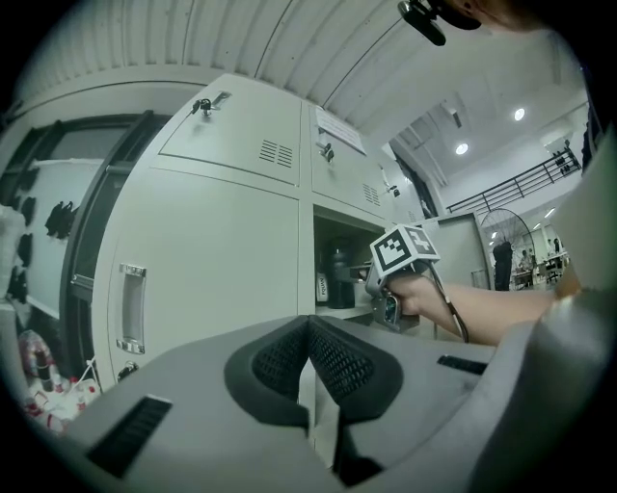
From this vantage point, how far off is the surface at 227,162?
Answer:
About 21.5 cm.
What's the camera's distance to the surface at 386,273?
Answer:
Maybe 21.1 cm.
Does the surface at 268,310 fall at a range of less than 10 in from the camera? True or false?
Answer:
True
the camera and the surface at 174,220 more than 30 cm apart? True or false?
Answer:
False
